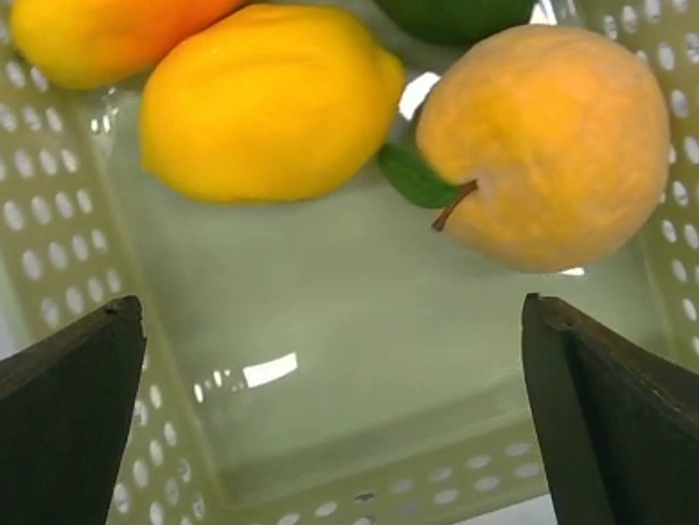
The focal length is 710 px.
Pixel (146, 207) and pixel (11, 92): which one is nearer to the camera? Answer: Pixel (11, 92).
Depth-wise, how much farther is pixel (99, 288) than pixel (9, 180)? Answer: About 35 mm.
Based on this photo, what's the distance between pixel (180, 148) and pixel (11, 92)? Answer: About 59 mm.
For this image, determine the depth of pixel (180, 148). Answer: About 211 mm.
